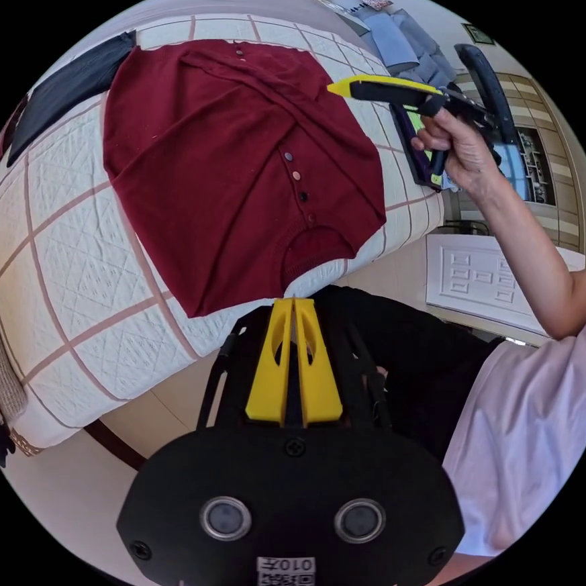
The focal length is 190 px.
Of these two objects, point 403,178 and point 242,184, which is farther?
point 403,178

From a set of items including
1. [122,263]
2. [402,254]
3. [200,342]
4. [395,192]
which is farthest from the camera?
[402,254]

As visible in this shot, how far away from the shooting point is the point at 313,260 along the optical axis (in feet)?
1.47

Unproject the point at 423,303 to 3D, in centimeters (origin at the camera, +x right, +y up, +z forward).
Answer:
(212.8, -15.3, 265.1)

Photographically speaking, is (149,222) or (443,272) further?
(443,272)

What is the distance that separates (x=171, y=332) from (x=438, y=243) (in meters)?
3.28

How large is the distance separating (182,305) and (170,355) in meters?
0.12

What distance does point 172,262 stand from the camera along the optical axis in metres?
0.28

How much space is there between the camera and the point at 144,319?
0.28 meters

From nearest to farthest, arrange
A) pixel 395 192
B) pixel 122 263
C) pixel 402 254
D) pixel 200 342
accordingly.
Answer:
pixel 122 263 → pixel 200 342 → pixel 395 192 → pixel 402 254

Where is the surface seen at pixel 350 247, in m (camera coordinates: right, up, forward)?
(0.160, 0.128, 0.507)

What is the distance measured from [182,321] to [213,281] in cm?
10.1

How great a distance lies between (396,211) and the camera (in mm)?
632

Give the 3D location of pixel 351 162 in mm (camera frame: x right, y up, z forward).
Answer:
(167, 373, 449)

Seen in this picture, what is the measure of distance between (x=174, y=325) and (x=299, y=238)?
322mm

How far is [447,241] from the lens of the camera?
219.6 centimetres

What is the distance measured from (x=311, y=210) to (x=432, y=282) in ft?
10.34

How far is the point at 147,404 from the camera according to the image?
0.89m

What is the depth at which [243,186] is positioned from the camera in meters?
0.33

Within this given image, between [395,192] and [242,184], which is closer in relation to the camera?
[242,184]

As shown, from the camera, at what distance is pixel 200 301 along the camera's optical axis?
12.47 inches

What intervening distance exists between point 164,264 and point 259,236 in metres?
0.19

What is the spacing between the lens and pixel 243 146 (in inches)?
12.41
